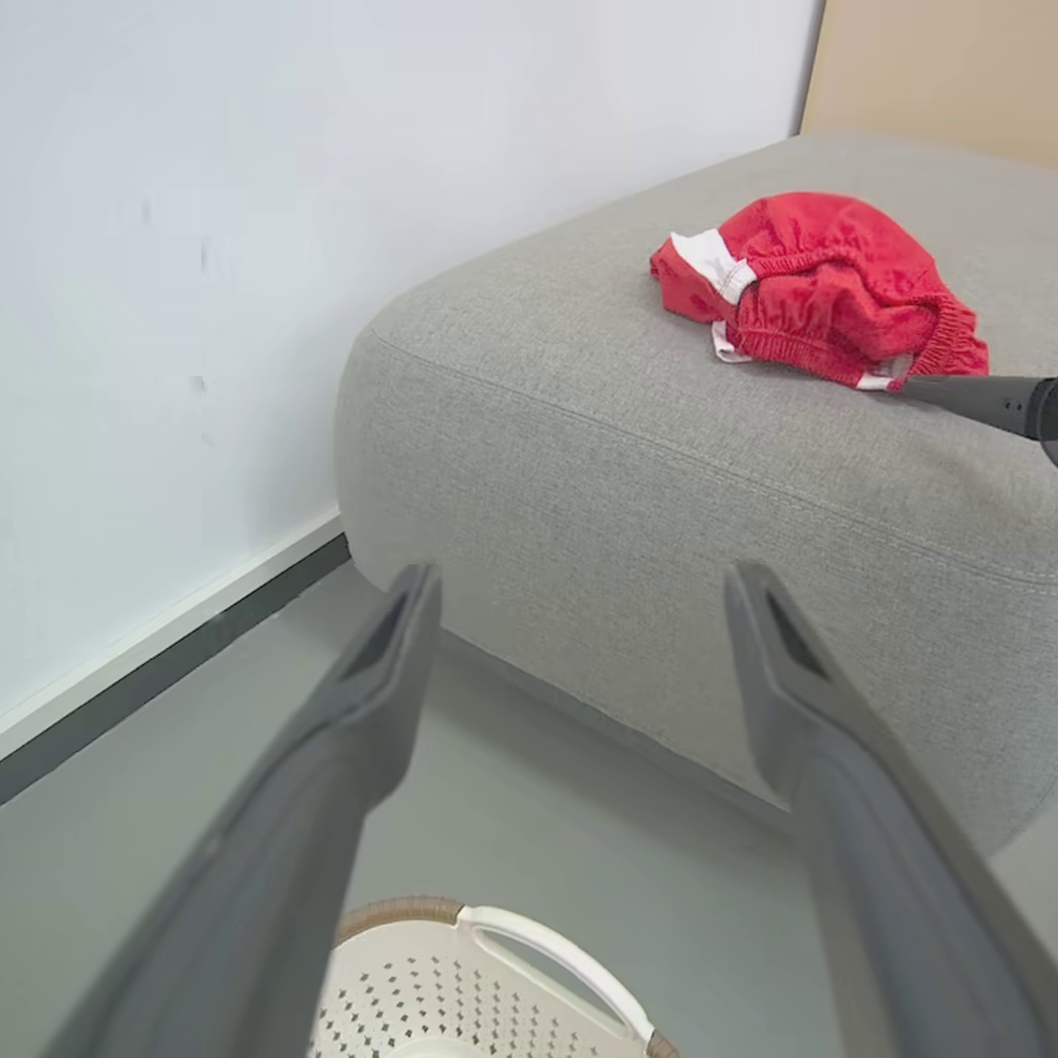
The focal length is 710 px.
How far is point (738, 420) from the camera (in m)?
0.411
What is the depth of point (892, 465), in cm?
38.4
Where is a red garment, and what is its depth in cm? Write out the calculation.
Position in the image: (808, 281)
Opposite edges: (657, 250), (975, 319)
Size in the image = √((975 - 657)² + (319 - 250)²) = 325 px
Real size ≈ 19.9 cm
Distance = focal length × real size / size in the image = 710 × 19.9 / 325 = 43.5 cm
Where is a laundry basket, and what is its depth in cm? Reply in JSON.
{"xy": [437, 994], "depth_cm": 40.9}
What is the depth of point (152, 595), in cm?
58.4
